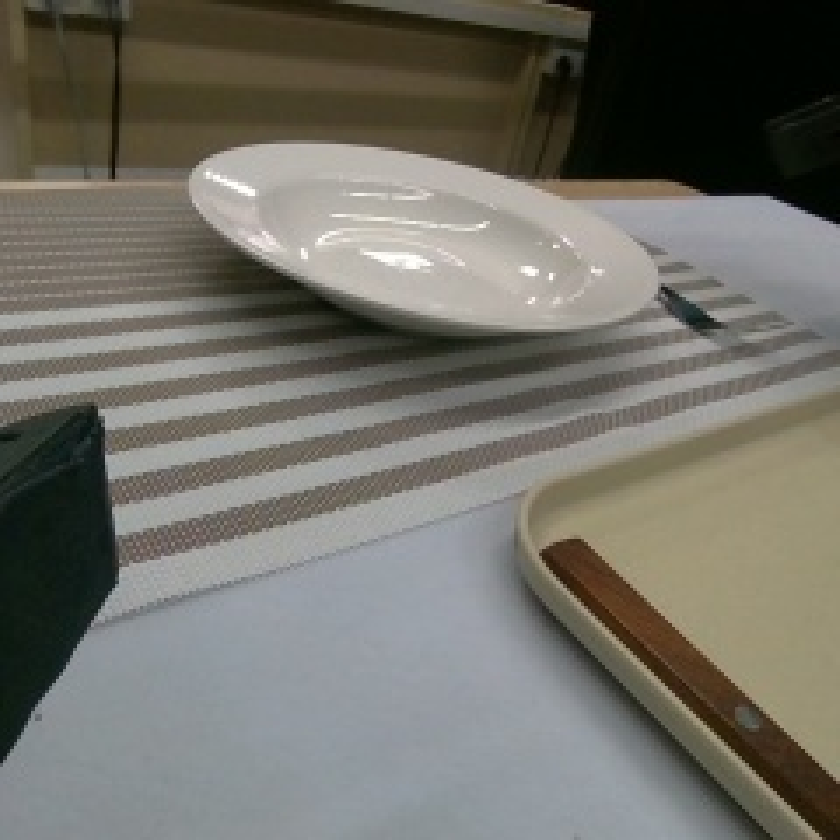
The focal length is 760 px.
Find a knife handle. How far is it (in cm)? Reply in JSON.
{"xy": [694, 684], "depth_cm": 17.2}
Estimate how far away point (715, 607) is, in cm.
21.4
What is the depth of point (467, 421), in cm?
27.3
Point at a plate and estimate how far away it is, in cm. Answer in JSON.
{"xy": [425, 239], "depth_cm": 39.9}
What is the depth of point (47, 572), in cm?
7.7
